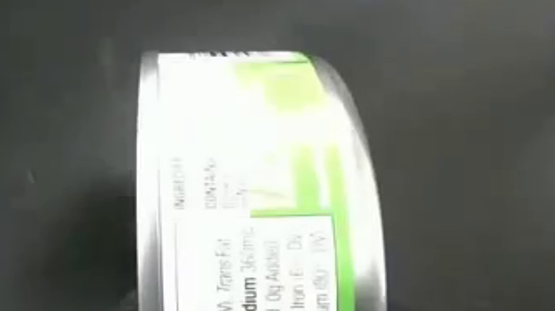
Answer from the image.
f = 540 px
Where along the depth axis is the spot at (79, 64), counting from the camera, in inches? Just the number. 6.9
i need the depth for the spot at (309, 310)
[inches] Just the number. 2.9
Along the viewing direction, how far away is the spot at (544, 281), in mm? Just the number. 226
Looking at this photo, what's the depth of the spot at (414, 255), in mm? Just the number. 208
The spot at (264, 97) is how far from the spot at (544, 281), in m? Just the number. 0.185
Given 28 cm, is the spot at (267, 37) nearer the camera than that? Yes.
